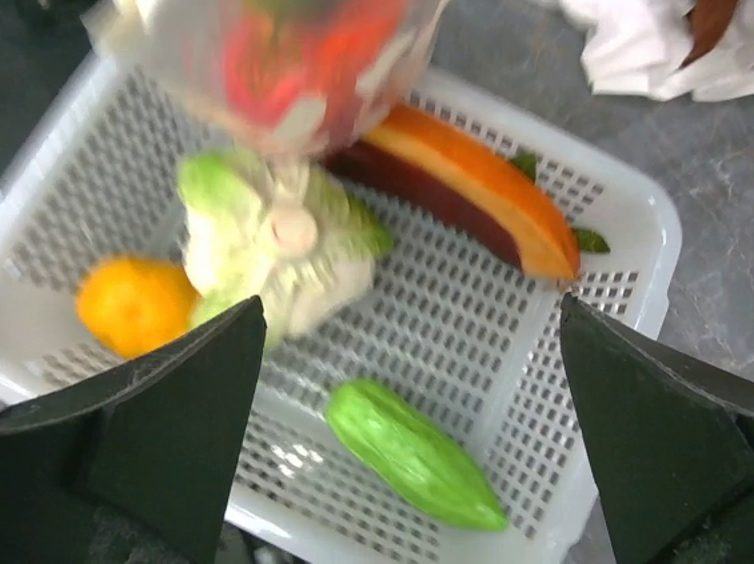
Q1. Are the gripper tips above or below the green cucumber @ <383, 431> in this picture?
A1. In the picture, the gripper tips are above the green cucumber @ <383, 431>.

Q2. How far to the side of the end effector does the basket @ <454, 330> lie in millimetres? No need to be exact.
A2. Roughly 29 mm to the right.

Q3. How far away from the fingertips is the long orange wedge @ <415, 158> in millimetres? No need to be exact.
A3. About 184 mm straight-line.

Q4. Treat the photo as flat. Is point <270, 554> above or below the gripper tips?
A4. Point <270, 554> appears below the gripper tips in the photo.

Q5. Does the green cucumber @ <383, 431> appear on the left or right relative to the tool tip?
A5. Left!

